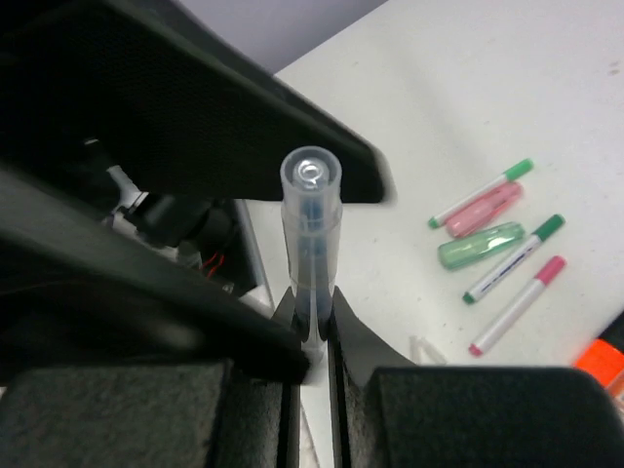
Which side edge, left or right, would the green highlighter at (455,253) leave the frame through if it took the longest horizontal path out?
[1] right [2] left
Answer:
2
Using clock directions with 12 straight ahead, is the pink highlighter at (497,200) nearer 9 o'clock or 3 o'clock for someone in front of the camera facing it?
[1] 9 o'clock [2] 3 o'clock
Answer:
1
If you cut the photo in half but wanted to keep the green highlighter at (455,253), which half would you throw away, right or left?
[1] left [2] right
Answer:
1
